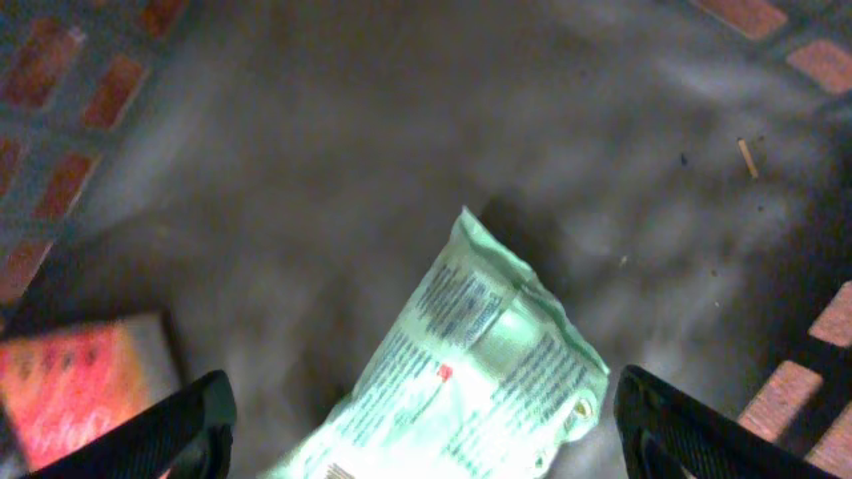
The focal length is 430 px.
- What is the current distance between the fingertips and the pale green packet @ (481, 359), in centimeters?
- That's about 4.1 centimeters.
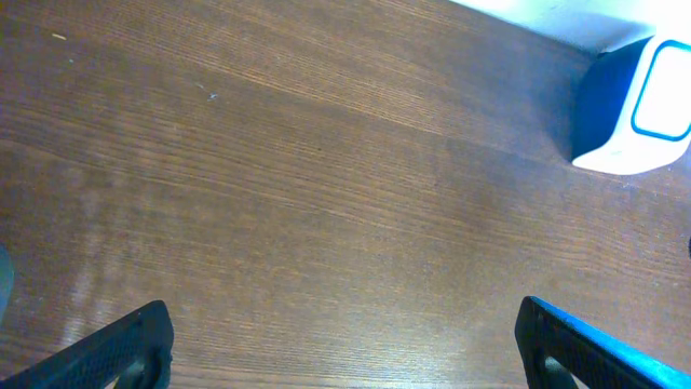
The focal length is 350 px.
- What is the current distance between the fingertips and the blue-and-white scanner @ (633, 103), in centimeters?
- That's about 37.6 centimeters.
